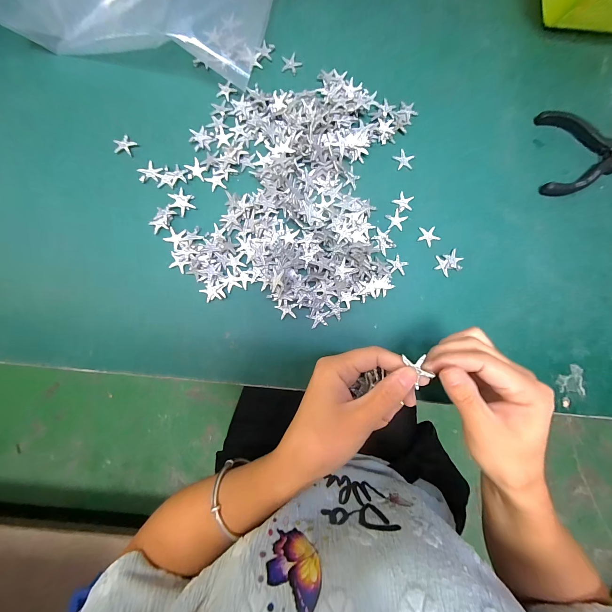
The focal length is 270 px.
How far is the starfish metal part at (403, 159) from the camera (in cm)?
30.1
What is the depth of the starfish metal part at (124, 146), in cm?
28.1
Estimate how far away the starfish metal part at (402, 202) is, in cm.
29.6
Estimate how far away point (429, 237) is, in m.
0.292
